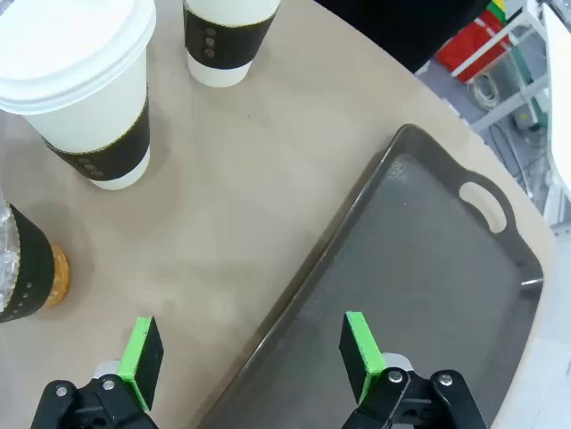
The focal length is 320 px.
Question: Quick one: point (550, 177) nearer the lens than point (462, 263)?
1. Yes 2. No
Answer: 2

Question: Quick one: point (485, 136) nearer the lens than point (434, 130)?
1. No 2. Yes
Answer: 1

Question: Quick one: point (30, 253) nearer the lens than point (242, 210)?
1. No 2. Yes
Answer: 2

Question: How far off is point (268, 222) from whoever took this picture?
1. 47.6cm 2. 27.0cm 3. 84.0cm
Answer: 2

